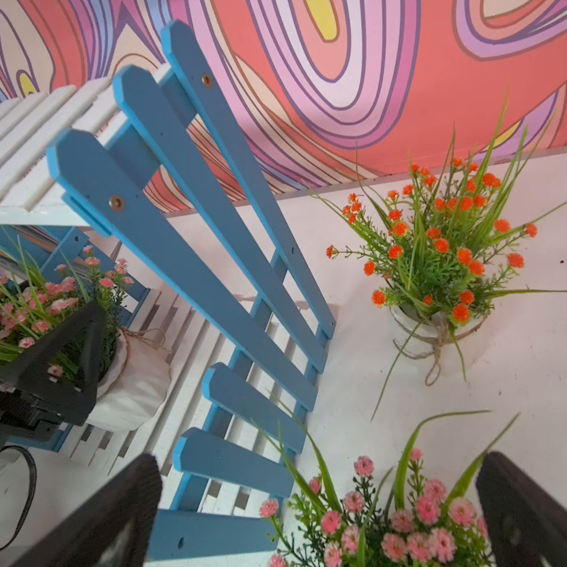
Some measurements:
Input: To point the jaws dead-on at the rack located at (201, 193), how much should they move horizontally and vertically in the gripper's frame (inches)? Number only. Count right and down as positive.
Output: [-2.6, -1.8]
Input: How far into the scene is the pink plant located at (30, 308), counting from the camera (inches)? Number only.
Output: 10.5
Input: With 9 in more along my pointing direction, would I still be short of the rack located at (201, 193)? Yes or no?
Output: no
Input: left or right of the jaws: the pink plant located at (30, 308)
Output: left
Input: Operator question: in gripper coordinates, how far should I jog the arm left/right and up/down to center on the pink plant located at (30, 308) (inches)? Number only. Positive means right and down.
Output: [-9.2, 2.0]
